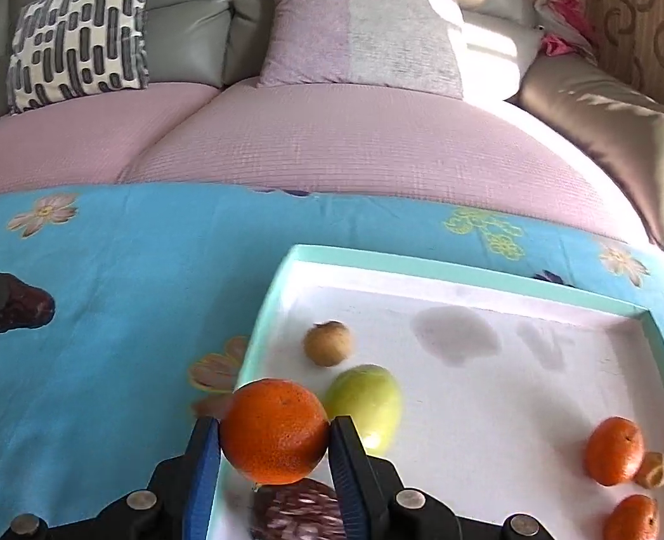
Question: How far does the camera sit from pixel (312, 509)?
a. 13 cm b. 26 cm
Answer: a. 13 cm

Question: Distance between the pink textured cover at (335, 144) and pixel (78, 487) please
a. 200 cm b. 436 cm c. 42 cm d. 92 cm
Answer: c. 42 cm

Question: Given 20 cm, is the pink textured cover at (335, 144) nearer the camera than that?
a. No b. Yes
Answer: a. No

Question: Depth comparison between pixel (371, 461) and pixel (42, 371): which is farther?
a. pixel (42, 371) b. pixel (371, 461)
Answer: a. pixel (42, 371)

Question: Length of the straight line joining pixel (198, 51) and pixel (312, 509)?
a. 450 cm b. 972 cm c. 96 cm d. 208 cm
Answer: c. 96 cm

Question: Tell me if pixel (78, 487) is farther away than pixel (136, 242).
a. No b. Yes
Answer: a. No

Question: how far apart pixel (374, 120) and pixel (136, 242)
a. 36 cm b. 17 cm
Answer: a. 36 cm

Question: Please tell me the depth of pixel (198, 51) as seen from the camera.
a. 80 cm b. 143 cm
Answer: a. 80 cm

